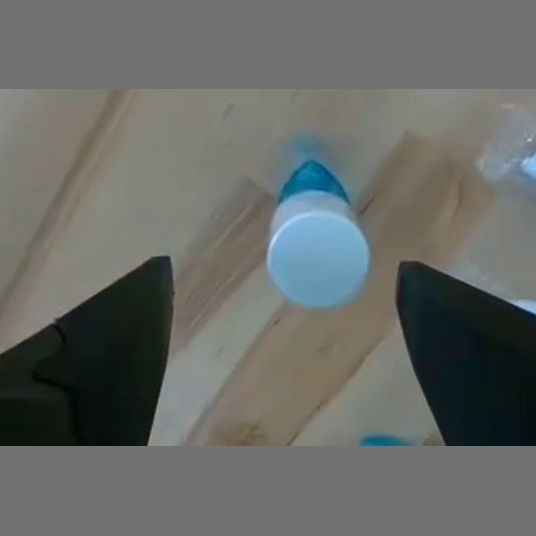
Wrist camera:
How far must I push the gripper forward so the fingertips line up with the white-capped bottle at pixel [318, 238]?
6 mm
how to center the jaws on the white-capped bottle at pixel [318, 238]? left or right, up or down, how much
7 mm to the right, 7 mm up
